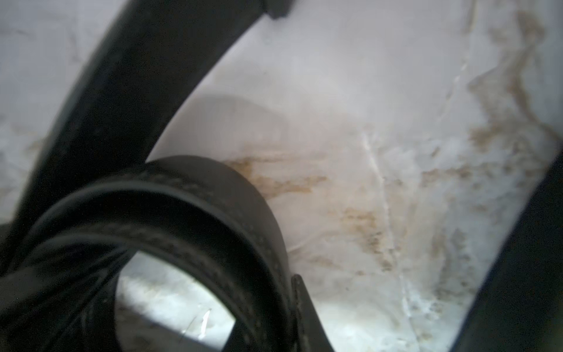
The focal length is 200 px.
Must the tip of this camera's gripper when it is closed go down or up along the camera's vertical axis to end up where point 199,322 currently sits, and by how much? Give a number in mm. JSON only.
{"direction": "down", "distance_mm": 22}

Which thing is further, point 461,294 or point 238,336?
point 461,294

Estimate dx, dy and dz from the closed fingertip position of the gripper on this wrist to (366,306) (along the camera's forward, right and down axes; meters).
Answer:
(0.002, 0.043, 0.010)

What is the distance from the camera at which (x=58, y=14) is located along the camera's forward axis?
0.078 meters

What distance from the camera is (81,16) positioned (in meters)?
0.078

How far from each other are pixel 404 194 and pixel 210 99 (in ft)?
0.301

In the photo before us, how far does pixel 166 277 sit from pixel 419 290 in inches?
4.90

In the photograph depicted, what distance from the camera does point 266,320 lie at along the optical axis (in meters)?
0.063

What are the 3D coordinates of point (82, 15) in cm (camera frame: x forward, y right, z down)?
(7.8, -7.8, -5.9)

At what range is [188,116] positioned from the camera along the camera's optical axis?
0.084m

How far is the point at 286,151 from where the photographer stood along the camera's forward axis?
85 millimetres

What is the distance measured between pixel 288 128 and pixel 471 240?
9.5 cm

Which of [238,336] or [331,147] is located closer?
[238,336]

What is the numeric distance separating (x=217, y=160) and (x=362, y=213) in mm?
68

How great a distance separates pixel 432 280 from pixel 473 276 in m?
0.019

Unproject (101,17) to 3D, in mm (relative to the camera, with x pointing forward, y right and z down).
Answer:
(78, -70, -58)

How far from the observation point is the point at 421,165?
84 mm

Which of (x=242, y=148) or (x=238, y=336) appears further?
(x=242, y=148)

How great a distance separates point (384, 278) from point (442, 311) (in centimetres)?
3.4

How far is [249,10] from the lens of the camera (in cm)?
7.5

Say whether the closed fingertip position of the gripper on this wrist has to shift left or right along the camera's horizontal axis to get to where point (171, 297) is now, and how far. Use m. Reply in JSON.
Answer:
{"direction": "left", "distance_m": 0.055}

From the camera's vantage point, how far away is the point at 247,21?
7.6 centimetres

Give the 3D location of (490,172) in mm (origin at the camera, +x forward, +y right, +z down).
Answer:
(83, 90, -1)

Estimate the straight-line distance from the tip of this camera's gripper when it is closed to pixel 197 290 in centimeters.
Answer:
4.1

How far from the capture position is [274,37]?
77 mm
